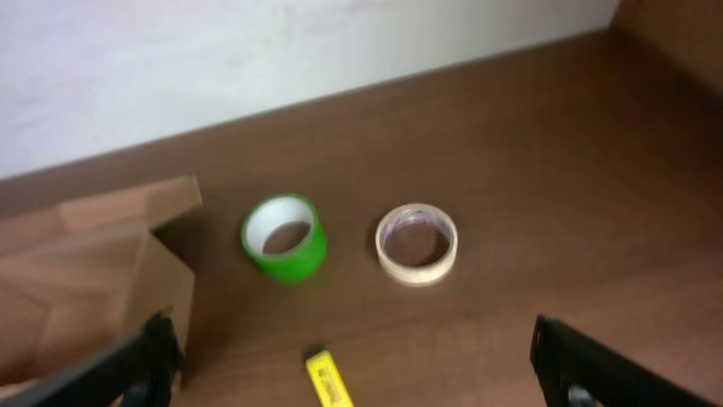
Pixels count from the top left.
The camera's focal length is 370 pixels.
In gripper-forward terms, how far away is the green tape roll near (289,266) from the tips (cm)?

26.3

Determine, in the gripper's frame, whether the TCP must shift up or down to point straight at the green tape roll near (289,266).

down

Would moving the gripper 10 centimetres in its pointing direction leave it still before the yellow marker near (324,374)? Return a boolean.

true

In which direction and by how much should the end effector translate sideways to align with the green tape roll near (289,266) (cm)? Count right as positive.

-7.7

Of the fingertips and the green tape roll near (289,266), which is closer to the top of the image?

the green tape roll near (289,266)

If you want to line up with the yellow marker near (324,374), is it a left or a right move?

left

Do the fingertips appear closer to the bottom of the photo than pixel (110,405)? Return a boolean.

false

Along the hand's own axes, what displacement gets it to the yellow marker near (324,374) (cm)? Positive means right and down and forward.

[-3.3, 22.0, 17.4]

